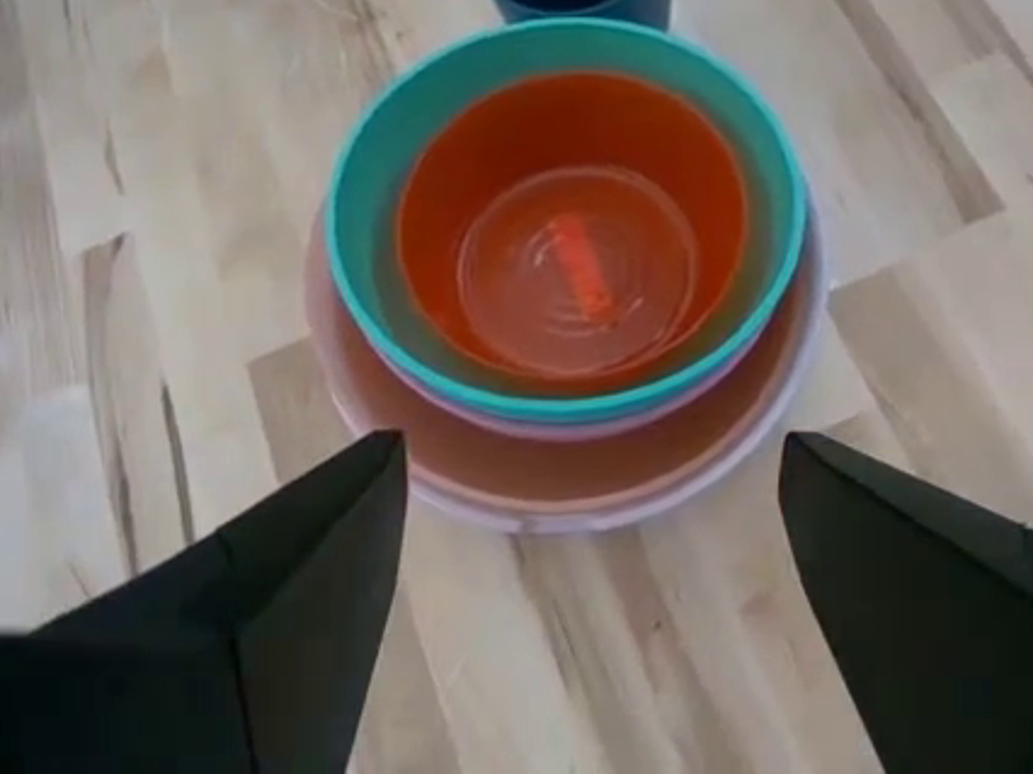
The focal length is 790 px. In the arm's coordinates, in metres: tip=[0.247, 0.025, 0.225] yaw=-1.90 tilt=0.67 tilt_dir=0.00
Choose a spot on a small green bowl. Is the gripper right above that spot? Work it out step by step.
Small green bowl: at (522, 49)
Spot straight below the gripper: (688, 531)
Offset right in the picture ~ -0.043 m
Offset up in the picture ~ 0.164 m
Picture right, in the arm's axes = (cos(yaw), sin(yaw)) = (cos(-1.90), sin(-1.90)) = (-0.323, -0.946)
Picture up, in the arm's axes = (-sin(yaw), cos(yaw)) = (0.946, -0.323)
Move = offset right * picture right + offset up * picture up = -0.043 * (-0.323, -0.946) + 0.164 * (0.946, -0.323) = (0.169, -0.012) m
New position = tip + move = (0.247, 0.025) + (0.169, -0.012) = (0.416, 0.013) m
Distance to move = sqrt(0.169**2 + (-0.012)**2) = 0.169 m
Lined up (within 0.02 m)? 0.169 >= 0.02, so no
